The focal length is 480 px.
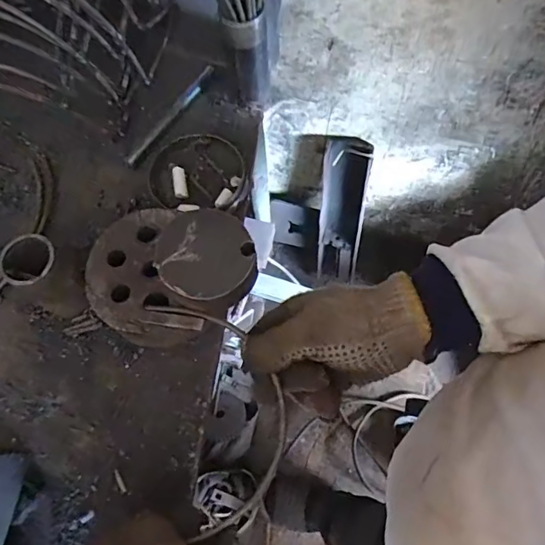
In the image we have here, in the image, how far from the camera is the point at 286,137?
105.2cm

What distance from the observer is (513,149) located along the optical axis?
979 millimetres

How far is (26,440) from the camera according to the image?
0.371m

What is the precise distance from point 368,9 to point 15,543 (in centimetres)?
80.5

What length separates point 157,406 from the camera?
38.0 centimetres

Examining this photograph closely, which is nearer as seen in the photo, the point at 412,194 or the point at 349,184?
the point at 349,184

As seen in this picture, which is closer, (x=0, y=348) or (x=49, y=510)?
(x=49, y=510)

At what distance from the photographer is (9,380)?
394 mm

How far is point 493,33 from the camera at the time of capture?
75.3 cm

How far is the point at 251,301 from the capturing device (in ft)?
3.912

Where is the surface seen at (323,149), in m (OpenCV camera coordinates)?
(0.110, -0.265, 1.024)

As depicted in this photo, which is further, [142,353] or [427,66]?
[427,66]

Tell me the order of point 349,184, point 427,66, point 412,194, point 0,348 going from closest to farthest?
1. point 0,348
2. point 427,66
3. point 349,184
4. point 412,194

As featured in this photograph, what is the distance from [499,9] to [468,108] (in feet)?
0.681

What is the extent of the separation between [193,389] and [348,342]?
5.53 inches

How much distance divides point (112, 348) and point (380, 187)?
3.000 ft

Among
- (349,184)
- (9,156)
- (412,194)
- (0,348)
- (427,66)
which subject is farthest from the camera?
(412,194)

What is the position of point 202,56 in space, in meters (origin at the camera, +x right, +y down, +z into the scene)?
(-0.078, -0.239, 0.526)

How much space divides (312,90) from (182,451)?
0.754 metres

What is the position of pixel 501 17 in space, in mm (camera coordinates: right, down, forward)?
(350, -391, 727)

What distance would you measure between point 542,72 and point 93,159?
2.471ft

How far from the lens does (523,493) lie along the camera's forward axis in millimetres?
228

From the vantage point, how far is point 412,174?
1.107 metres
